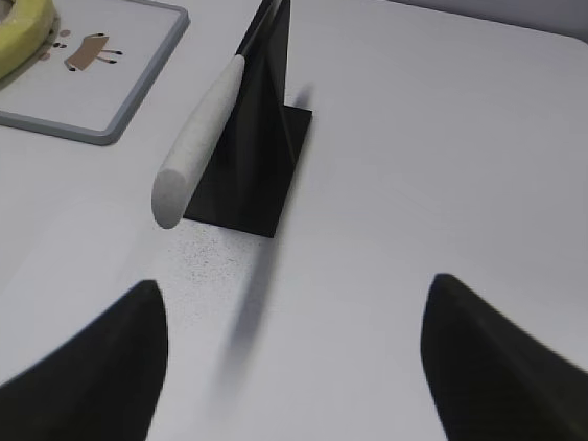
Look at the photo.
### How much deeper does the surface at 210,28 sit in the image than the surface at 386,274?
17.6 centimeters

### Of the surface at 165,350 and the surface at 39,72, which lies nearer to the camera?
The surface at 165,350

### What's the distance from my viewpoint to the surface at 440,246?
41.9 centimeters

### Depth to the surface at 170,97, please.
50.3 centimeters

### Estimate depth: the surface at 24,389.
7.6 centimeters

### The surface at 165,350 and the surface at 440,246: distance?
33.6 centimeters

